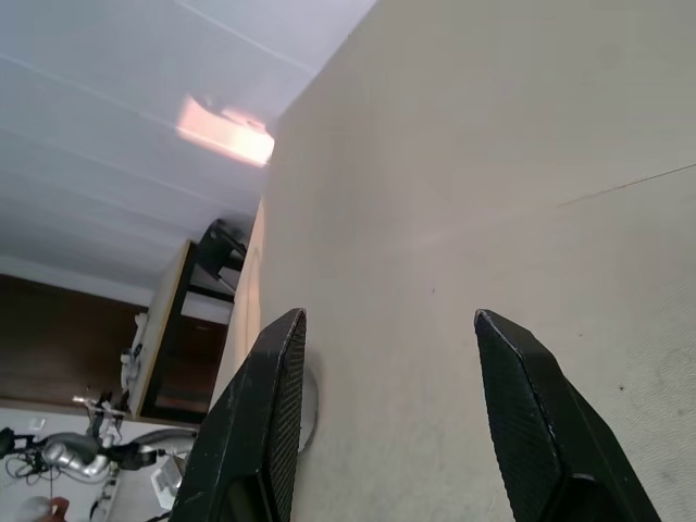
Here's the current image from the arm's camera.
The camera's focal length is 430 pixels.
Tell me the distance from the viewpoint to the spot at (555,389). (in mm) Roughly is fine.

Around 72 mm.

Guess how far the spot at (494,324) is from the lens. (in mm) Roughly is fine.

Around 93 mm.

From the camera, how far is the spot at (513,340) in mm? Roughly is fine.

Around 84 mm.

Measured from the camera, is the spot at (555,404) farther than the spot at (411,413)? True or false?

False.

